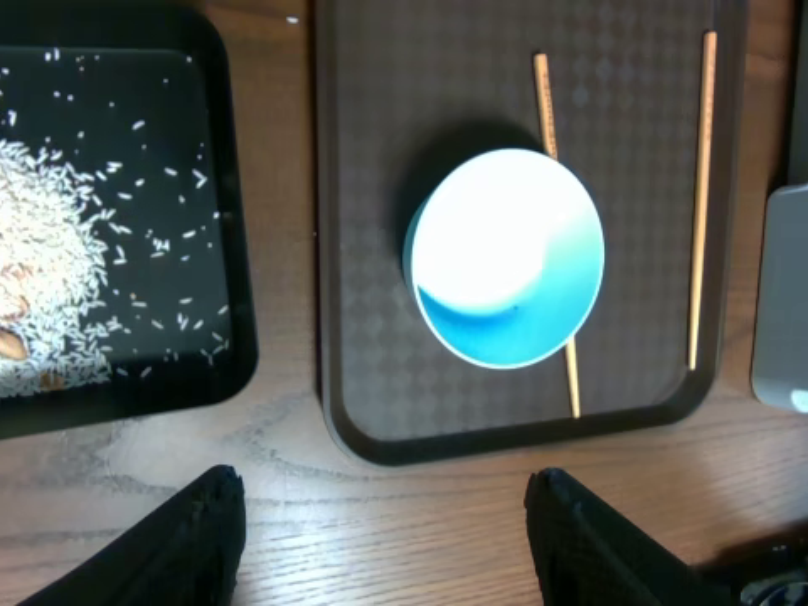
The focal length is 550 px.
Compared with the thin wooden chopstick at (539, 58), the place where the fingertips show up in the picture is lower.
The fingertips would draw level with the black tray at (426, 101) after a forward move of 27.3 centimeters.
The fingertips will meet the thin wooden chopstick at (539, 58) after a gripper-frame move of 9.7 centimeters right, 6.1 centimeters up and 30.4 centimeters forward.
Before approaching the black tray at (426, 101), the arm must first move 2.5 centimeters right and 3.8 centimeters up.
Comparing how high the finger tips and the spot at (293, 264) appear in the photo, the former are lower.
